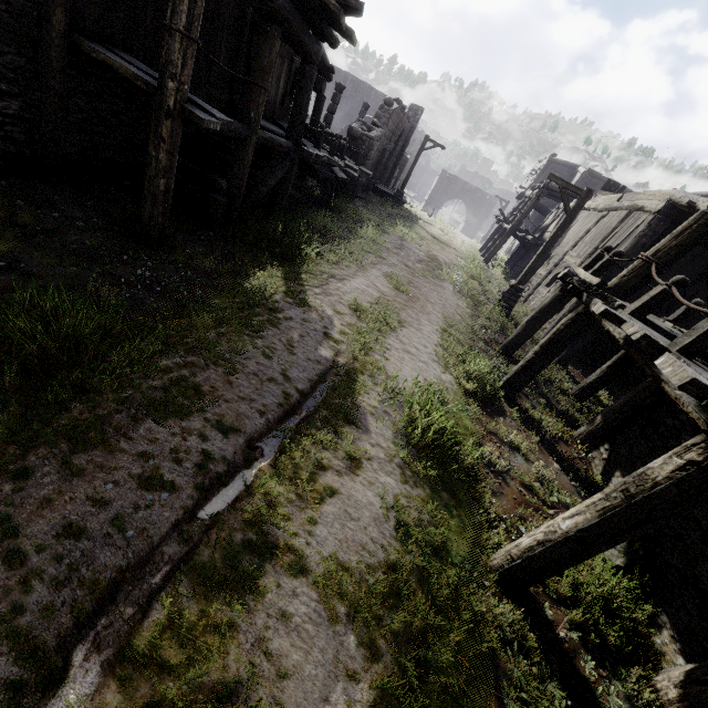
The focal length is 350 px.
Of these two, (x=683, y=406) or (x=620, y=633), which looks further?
(x=620, y=633)

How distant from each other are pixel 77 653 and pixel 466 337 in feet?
29.8

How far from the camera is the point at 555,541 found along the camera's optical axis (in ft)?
11.9

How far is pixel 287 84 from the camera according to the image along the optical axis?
11969 mm

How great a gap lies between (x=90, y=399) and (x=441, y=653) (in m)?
3.91

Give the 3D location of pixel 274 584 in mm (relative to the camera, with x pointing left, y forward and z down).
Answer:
(612, 2740, 1785)

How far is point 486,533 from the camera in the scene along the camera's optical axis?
14.6 ft

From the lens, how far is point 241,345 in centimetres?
495

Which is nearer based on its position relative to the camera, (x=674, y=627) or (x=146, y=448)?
(x=146, y=448)

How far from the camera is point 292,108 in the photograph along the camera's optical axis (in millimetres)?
9203

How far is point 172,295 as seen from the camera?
550cm

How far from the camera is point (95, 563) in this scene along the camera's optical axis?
2.46 metres

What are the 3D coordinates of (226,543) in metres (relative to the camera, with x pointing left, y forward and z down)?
(1.06, 2.94, 1.58)

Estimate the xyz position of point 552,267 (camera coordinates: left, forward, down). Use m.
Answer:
(-9.38, 16.72, -4.10)

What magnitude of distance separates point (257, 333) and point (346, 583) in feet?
11.6

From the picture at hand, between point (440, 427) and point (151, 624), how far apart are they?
4008mm

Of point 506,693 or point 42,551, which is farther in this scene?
point 506,693

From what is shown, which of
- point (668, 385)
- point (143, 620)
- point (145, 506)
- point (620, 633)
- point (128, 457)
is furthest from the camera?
point (620, 633)

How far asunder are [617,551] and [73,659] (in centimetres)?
632

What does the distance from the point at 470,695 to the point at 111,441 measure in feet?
12.5

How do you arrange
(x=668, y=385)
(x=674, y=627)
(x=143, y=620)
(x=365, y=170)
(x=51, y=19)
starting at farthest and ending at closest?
(x=365, y=170) → (x=51, y=19) → (x=674, y=627) → (x=668, y=385) → (x=143, y=620)

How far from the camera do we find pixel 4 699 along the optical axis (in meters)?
1.87

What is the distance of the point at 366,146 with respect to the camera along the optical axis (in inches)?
671
